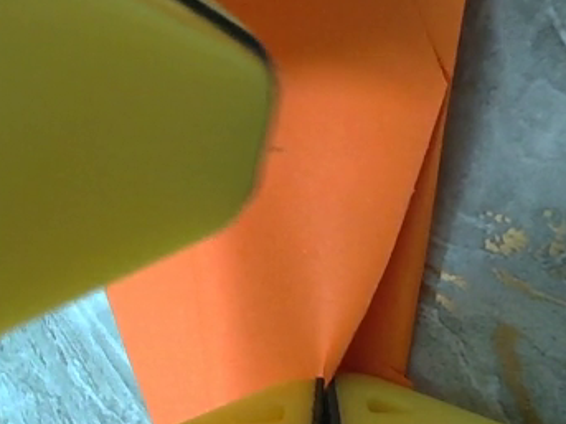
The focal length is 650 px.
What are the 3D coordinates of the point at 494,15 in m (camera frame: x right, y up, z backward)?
(0.024, 0.022, -0.071)

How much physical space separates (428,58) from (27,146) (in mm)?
49

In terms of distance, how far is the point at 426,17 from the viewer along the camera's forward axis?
2.93 inches

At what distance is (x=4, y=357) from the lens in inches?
7.22

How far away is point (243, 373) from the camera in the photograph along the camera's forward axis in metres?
0.108

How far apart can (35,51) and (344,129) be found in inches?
1.97

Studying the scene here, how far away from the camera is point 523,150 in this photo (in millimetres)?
71

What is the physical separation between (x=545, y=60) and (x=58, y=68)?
0.167 feet

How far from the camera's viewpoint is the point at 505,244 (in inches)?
2.96

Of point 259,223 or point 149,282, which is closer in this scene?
point 259,223

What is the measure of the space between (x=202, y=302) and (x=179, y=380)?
20mm

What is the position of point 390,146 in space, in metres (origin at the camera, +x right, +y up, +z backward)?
(0.014, 0.008, -0.081)

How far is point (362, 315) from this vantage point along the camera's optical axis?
0.086 metres

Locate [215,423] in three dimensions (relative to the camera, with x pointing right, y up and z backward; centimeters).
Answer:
(-0.8, -2.5, -7.8)

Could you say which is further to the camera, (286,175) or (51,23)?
(286,175)

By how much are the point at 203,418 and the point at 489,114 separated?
0.162ft

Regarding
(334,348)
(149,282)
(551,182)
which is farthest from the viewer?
(149,282)

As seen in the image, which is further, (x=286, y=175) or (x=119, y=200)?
(x=286, y=175)

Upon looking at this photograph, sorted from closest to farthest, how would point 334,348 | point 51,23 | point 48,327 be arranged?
1. point 51,23
2. point 334,348
3. point 48,327

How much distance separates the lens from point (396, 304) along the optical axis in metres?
0.085

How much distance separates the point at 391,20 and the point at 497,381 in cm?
4.6

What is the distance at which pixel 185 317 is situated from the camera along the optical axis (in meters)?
0.119

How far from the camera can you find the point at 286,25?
88 millimetres
